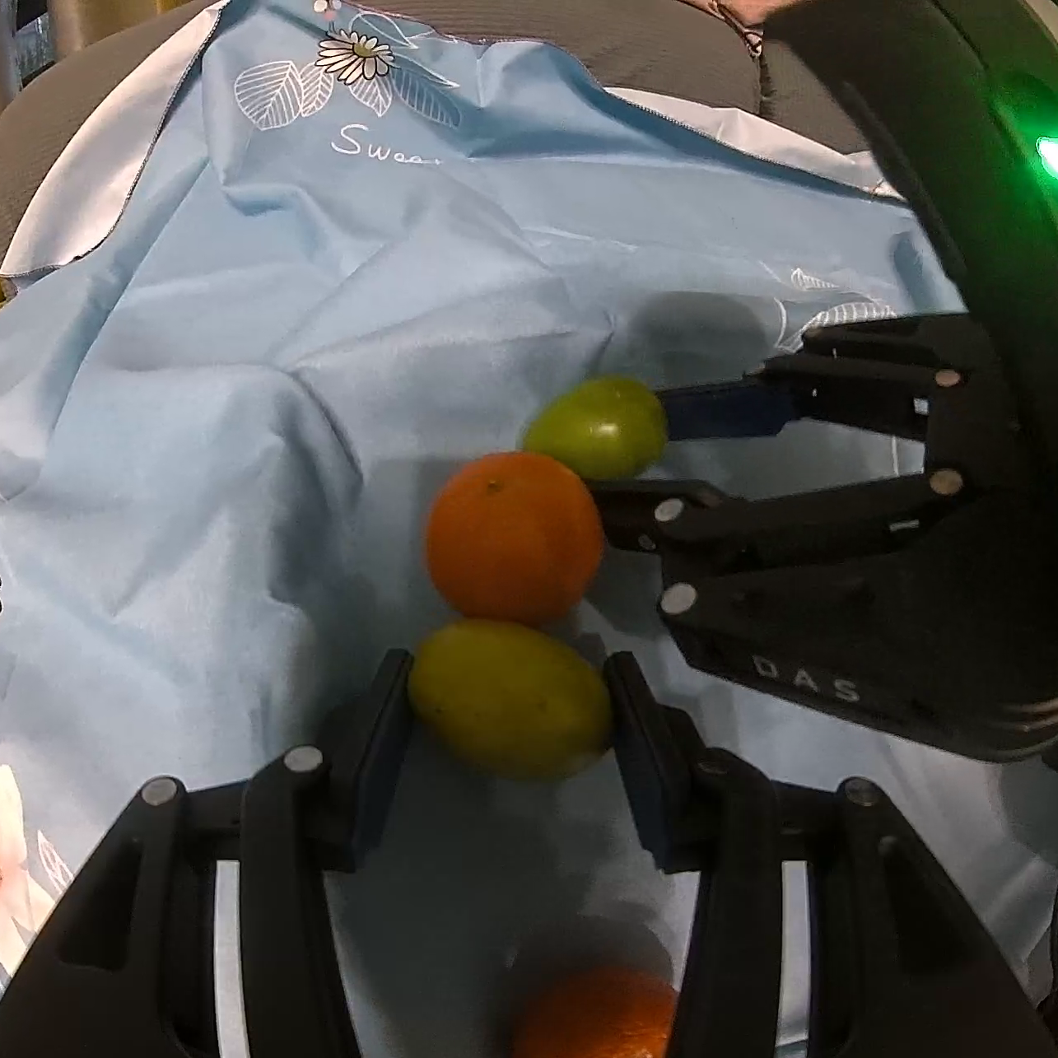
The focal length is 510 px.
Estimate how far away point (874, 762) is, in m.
0.122
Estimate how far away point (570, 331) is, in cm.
15.3
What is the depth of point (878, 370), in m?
0.102
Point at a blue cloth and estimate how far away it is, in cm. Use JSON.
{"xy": [146, 524], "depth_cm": 12.0}
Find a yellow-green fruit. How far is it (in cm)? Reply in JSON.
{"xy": [507, 696], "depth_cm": 9.4}
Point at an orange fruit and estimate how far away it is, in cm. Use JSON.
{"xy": [516, 539], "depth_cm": 11.3}
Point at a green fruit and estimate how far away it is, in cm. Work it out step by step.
Position in the image: (608, 428)
Endpoints: (553, 402), (660, 454)
Apparent span = sqrt((660 - 553)**2 + (454 - 402)**2) = 119 px
Actual span ~ 3.6 cm
Depth = focal length * actual span / apparent span = 510 * 3.6 / 119 = 15.4 cm
